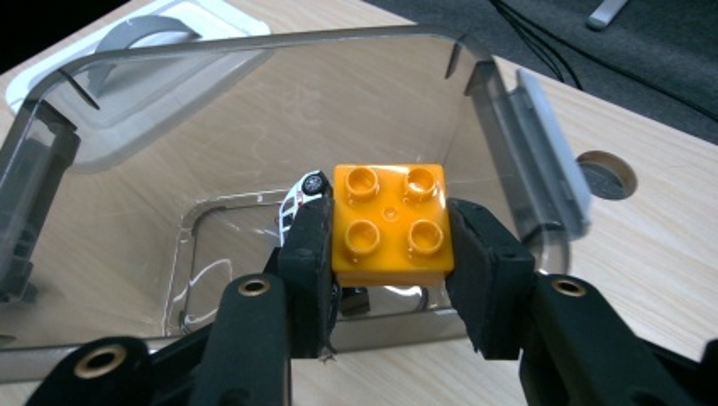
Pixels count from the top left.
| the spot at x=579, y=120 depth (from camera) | 33.3 cm |
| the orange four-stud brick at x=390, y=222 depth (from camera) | 9.7 cm |
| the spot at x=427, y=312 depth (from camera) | 12.3 cm |
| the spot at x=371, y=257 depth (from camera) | 9.3 cm |
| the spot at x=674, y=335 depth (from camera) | 23.9 cm |
